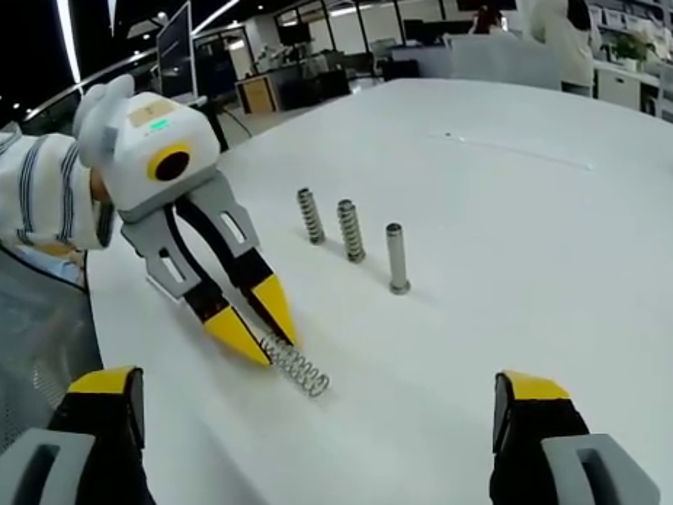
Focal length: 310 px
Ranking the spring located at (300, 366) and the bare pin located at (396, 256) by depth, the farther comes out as the bare pin.
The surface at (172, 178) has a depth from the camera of 157 millimetres.
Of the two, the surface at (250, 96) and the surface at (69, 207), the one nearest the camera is the surface at (69, 207).
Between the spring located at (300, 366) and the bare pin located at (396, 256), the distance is 102 millimetres.
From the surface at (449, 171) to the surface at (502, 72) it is 950 millimetres.
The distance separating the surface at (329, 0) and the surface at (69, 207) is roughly 6329 millimetres.
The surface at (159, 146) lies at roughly 134 millimetres from the camera.
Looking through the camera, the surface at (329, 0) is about 4414 millimetres away.
